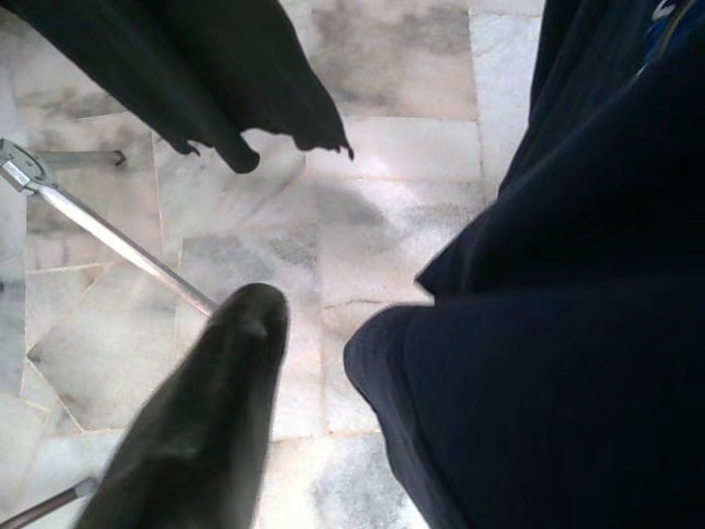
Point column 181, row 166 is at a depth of thirty-five inches.
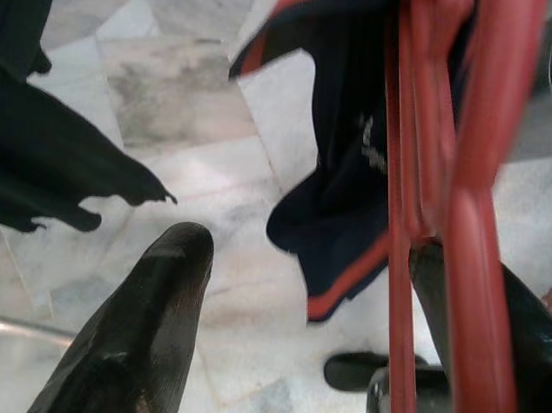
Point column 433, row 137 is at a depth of four inches.
